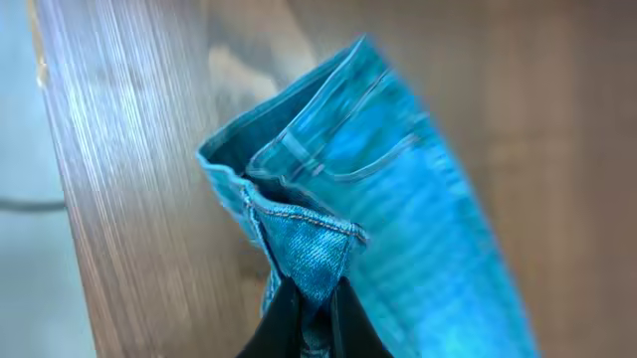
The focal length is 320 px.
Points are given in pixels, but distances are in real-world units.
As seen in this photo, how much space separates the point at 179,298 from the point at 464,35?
39.8 cm

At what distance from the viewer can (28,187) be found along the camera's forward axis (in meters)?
0.312

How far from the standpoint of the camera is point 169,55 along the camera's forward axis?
304mm

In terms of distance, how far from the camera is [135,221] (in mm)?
306

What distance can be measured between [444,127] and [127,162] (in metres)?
0.318

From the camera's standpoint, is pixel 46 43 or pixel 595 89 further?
pixel 595 89

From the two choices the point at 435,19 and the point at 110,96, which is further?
the point at 435,19

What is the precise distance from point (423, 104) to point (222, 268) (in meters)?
0.265

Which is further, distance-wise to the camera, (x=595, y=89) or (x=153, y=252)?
(x=595, y=89)

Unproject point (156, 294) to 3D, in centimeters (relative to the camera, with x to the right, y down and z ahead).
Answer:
(-15.8, 11.1, 31.1)

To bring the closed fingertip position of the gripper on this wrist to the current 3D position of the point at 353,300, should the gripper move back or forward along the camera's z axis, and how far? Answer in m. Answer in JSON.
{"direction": "back", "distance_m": 0.018}

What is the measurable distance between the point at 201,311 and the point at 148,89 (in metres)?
0.220

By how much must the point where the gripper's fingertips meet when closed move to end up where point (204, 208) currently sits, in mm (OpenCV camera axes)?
(-111, -6, 219)

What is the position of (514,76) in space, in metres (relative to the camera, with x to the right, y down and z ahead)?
(0.213, -0.114, 0.350)

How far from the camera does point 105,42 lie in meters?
0.296

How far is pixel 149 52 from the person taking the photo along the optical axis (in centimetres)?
30.2

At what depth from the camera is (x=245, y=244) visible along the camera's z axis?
0.320 meters

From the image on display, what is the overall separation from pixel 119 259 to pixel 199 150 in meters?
0.128

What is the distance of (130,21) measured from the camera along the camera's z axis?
298mm

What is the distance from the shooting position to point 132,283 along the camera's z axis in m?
0.308

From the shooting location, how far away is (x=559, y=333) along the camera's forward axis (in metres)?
0.369

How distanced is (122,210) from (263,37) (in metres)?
0.214

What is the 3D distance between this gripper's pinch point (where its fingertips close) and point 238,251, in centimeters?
24.1

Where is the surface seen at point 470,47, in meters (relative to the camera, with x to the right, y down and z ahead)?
(0.161, -0.142, 0.342)

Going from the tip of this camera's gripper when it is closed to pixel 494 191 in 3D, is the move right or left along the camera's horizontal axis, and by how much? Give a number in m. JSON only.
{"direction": "right", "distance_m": 0.192}
